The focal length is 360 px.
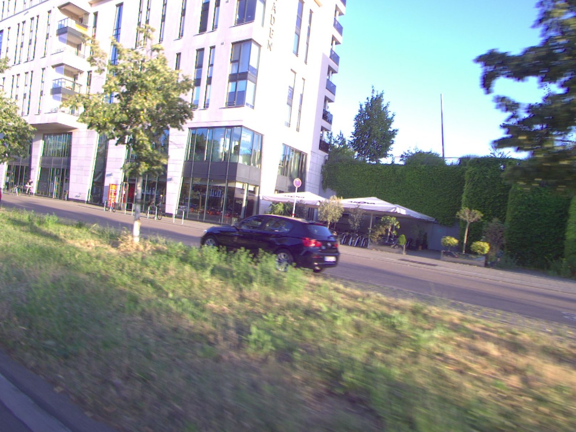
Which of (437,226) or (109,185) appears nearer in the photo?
(437,226)

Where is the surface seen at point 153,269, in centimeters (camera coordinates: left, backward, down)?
(265, -711, 102)

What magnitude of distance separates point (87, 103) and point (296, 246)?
5810 mm

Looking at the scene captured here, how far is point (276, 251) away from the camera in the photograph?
355 inches

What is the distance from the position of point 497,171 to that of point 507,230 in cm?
510

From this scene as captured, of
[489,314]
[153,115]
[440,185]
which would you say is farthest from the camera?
[440,185]

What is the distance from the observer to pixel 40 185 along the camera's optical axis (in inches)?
1642

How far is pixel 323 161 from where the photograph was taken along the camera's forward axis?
3522 cm

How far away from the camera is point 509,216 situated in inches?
830

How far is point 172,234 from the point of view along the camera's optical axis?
17.2 meters

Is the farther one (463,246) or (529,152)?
(463,246)

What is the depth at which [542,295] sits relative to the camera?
1045 centimetres

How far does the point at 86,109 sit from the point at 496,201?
24.7 m

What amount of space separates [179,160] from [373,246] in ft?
56.1

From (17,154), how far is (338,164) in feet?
80.8

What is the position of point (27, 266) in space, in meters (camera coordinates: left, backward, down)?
(4.23, -5.96, 0.79)

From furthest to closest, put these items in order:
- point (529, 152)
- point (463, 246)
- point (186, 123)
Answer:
point (463, 246)
point (186, 123)
point (529, 152)

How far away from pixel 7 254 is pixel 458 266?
1576cm

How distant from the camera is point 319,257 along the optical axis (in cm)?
857

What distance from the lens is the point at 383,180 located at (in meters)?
31.2

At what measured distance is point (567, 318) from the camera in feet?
25.6

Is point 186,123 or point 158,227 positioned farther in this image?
point 158,227

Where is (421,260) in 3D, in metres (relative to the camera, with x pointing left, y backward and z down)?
(-6.53, -16.99, 2.07)
